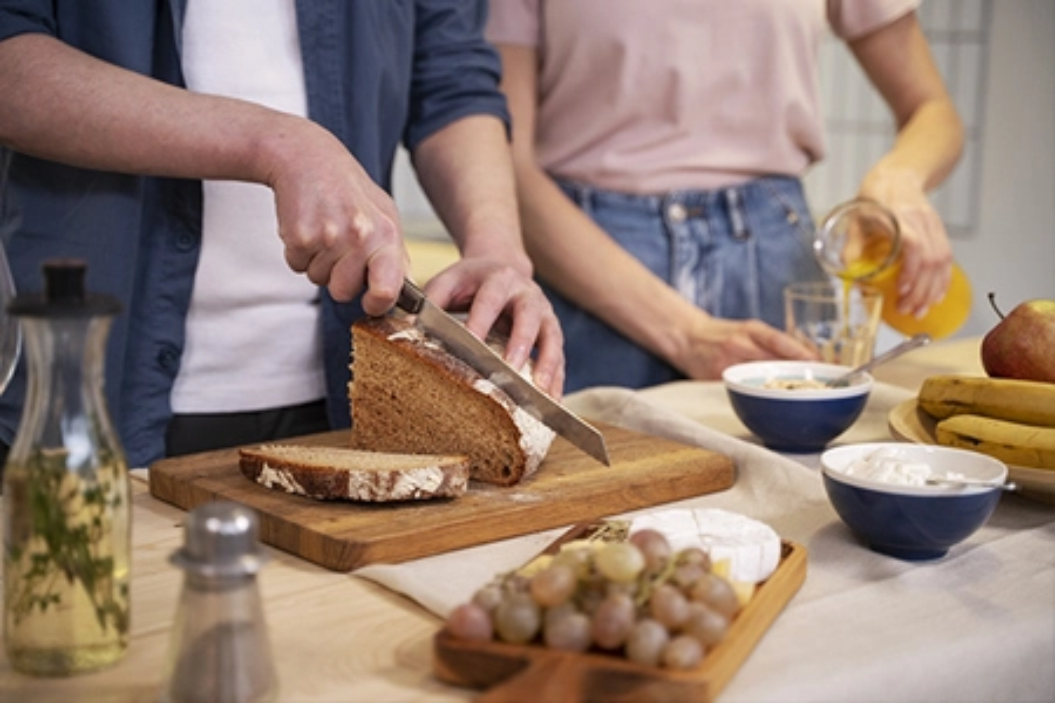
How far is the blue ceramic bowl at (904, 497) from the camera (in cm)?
114.7
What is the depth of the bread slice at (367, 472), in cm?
126.3
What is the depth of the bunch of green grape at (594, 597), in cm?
89.6
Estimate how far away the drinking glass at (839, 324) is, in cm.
187.8
